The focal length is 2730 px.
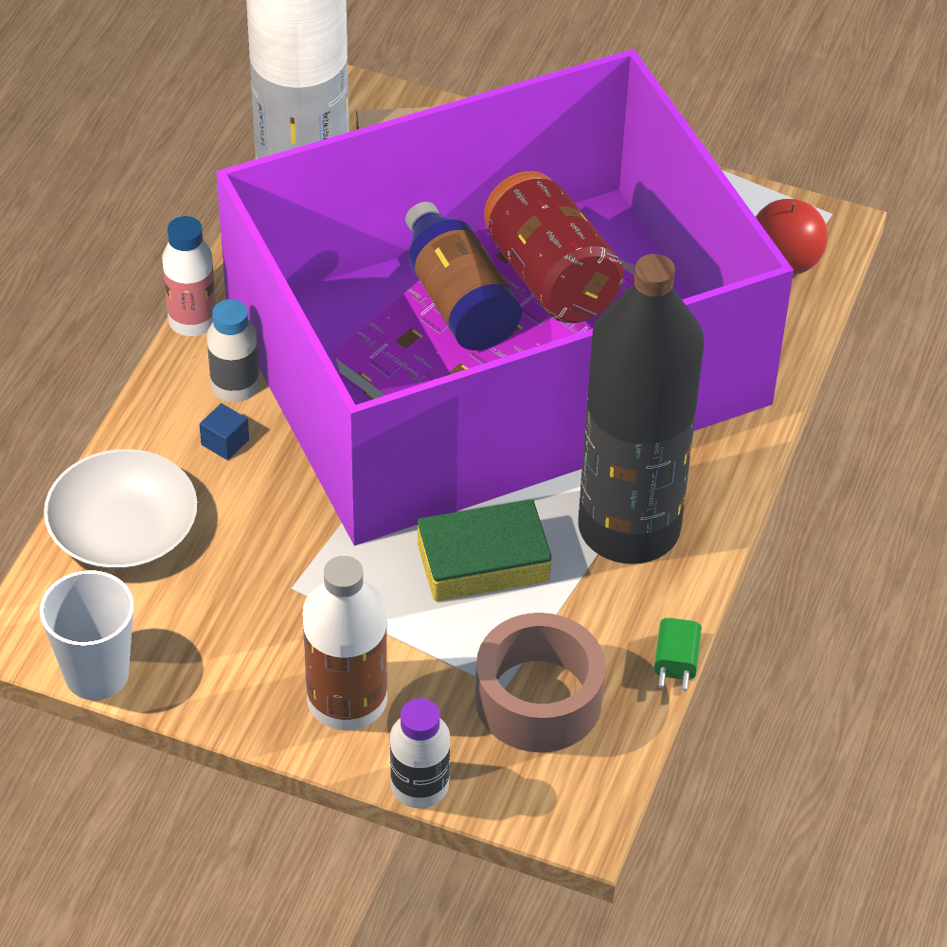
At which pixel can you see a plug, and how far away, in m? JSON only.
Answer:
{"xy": [677, 650], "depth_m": 2.204}

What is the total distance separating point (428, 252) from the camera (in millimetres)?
2370

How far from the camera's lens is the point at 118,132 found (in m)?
3.984

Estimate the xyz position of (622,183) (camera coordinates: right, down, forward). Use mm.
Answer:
(140, -272, 2558)

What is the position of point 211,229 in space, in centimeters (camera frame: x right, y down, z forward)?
(-37.1, -34.5, 386.0)

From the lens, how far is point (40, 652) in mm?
2220

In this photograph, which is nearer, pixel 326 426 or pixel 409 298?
pixel 326 426

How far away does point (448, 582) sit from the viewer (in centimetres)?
224.2

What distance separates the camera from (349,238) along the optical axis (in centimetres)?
246.2

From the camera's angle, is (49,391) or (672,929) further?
(49,391)

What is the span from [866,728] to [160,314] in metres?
1.134

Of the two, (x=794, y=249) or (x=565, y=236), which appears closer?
(x=565, y=236)

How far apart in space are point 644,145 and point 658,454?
0.410 meters

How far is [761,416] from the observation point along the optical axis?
2.398 m

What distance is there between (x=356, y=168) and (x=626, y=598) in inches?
18.03

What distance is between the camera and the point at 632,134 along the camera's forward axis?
2.498 metres

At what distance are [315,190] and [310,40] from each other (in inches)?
5.18

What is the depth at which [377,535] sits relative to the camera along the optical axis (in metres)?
2.299
